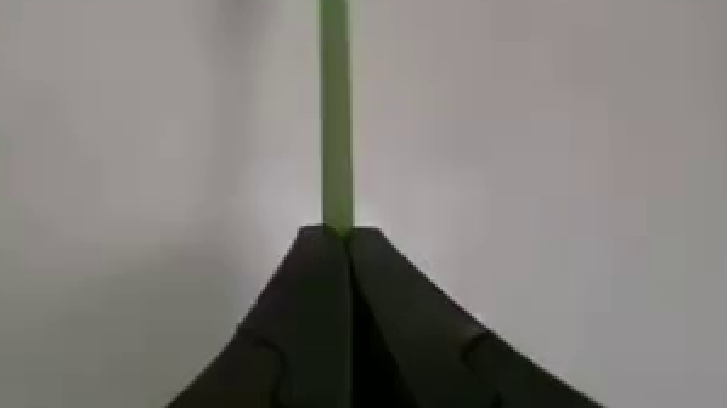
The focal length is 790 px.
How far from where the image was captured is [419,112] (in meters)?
0.161

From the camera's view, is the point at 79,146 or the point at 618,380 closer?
the point at 79,146

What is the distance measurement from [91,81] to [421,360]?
94mm

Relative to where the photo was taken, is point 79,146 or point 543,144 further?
point 543,144

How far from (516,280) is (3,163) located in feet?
0.330

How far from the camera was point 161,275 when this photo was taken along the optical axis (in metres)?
0.139

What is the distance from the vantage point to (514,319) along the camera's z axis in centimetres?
16.2

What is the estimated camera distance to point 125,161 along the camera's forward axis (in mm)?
139

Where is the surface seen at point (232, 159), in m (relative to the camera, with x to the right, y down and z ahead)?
(-0.025, -0.008, 0.146)

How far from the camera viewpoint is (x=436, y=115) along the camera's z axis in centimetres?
16.2

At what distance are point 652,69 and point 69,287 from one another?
0.133 metres

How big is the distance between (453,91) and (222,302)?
0.209ft

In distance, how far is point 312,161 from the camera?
15.1 centimetres

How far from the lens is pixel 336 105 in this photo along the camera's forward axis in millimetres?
155

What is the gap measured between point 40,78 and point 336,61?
0.057m

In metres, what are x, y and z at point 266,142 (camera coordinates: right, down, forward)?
(-0.019, -0.012, 0.149)

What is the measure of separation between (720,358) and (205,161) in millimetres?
116

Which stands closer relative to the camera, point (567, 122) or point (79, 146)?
point (79, 146)

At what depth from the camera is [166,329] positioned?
13.8 cm

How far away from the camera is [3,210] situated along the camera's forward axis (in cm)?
13.1

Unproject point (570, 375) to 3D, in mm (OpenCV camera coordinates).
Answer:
(40, 33, 165)
